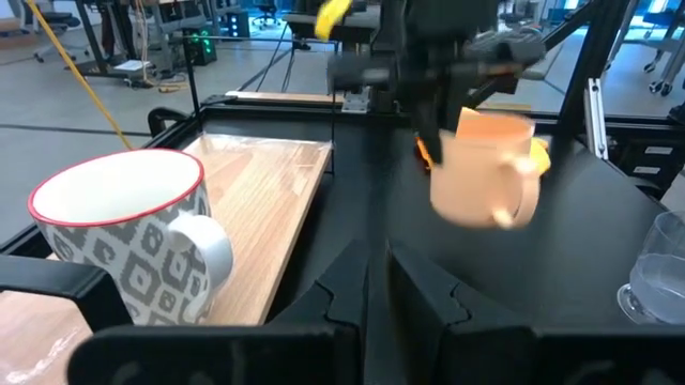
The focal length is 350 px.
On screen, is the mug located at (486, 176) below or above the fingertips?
Above.
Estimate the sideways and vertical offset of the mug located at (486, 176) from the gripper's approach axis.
104 millimetres to the right / 26 millimetres down.
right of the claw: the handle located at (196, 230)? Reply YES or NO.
NO.
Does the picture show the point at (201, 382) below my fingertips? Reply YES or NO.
YES.
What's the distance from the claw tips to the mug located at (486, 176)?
203 millimetres.
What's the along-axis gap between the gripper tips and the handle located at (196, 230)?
60 millimetres.
